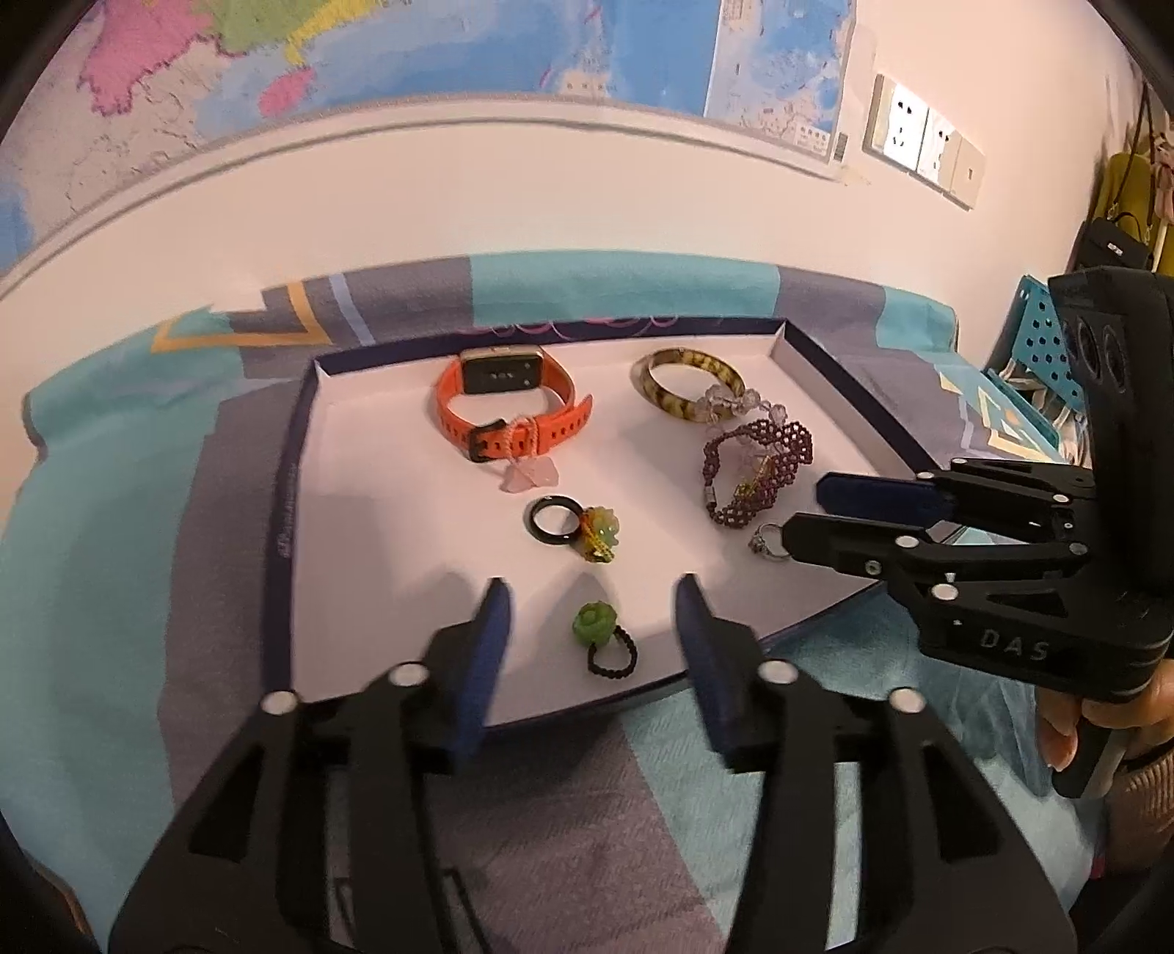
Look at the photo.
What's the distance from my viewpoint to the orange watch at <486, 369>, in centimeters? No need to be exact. 22cm
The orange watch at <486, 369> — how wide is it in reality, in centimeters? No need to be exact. 7cm
